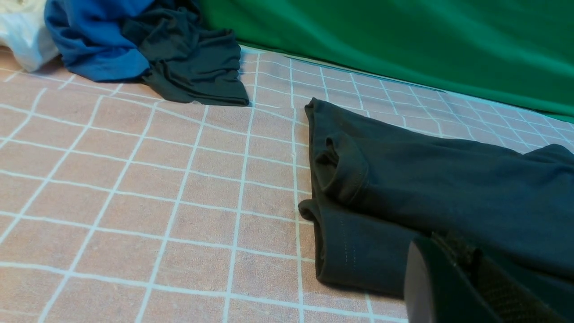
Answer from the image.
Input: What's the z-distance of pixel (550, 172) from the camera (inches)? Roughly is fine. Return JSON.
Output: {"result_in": 17}
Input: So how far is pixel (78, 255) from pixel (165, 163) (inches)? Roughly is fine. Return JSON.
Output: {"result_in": 4}
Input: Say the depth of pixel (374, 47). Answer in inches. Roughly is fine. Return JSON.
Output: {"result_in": 25}
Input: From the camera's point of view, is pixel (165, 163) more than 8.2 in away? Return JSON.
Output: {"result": true}
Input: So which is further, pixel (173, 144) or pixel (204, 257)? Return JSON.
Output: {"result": "pixel (173, 144)"}
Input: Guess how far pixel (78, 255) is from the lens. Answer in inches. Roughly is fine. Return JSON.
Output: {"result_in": 10}
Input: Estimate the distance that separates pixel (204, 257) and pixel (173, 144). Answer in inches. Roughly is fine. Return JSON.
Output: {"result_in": 5}
